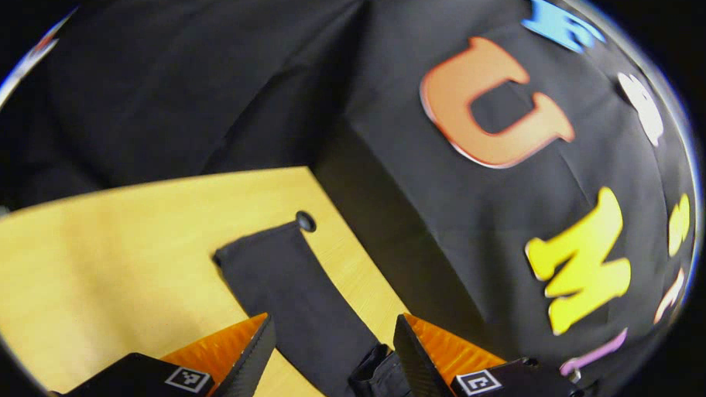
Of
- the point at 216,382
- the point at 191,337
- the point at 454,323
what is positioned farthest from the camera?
the point at 454,323

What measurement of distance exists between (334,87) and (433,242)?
0.46 metres

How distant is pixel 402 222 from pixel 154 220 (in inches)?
18.74

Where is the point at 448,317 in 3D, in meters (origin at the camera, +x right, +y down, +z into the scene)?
(0.264, 0.355, 0.560)

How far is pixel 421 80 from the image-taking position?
18.16 inches

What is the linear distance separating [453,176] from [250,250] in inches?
16.24

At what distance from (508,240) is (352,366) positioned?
0.43 metres

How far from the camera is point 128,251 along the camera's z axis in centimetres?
18.1

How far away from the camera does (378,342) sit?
0.39 m

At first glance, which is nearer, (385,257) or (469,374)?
(469,374)

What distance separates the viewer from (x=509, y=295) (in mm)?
481

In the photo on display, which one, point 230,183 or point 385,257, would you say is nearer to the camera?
point 230,183

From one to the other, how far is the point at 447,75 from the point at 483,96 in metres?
0.09

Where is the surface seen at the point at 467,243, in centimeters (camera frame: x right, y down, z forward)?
(25.6, 10.7, 49.9)

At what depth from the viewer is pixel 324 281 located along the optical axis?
1.323 feet

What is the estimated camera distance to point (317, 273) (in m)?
0.40

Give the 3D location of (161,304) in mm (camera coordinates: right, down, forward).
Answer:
(-200, 119, 177)

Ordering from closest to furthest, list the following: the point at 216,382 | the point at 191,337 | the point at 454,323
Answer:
the point at 216,382, the point at 191,337, the point at 454,323

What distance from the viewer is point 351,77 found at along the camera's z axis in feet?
1.65

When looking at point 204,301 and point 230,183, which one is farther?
point 230,183

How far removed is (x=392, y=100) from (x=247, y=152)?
0.37m

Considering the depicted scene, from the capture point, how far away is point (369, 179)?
55.3 cm

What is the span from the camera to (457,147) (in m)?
0.47
